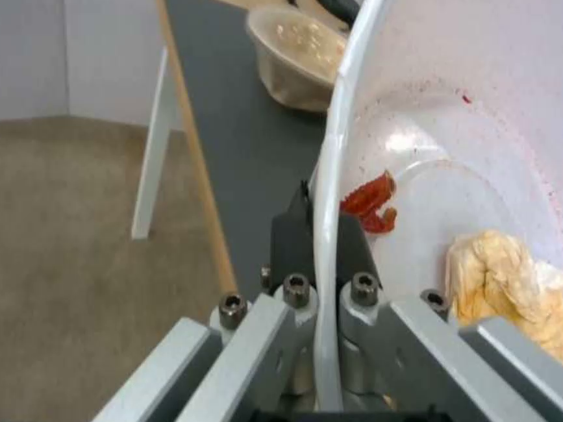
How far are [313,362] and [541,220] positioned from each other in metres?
0.180

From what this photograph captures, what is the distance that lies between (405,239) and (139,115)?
142.7 cm

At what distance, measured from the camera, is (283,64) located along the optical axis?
393mm

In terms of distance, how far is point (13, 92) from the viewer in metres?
1.131

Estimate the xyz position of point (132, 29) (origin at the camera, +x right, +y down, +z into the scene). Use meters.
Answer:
(-0.563, -0.513, 1.172)

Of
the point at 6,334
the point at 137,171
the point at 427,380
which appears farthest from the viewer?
the point at 137,171

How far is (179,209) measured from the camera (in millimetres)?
1241

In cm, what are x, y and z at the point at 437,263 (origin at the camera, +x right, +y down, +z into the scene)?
(9.1, 2.3, 18.3)

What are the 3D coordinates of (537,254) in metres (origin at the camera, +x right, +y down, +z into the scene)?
(0.156, 0.020, 0.190)

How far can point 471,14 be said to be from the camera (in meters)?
0.158

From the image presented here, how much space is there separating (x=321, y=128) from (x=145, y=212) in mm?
734

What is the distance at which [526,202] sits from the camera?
0.190 meters

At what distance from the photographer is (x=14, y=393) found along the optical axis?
76.2 cm

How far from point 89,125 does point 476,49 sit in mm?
1453

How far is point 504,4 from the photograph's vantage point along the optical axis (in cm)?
15.8

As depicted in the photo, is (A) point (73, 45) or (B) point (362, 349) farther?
(A) point (73, 45)

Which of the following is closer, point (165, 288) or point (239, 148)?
point (239, 148)

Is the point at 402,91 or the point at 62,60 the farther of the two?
the point at 62,60

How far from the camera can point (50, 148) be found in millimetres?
1161

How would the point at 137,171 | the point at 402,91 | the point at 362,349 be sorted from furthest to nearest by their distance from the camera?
the point at 137,171, the point at 402,91, the point at 362,349

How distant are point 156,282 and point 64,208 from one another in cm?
36.9

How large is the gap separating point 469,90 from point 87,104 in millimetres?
1437

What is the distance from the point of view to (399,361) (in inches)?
3.08
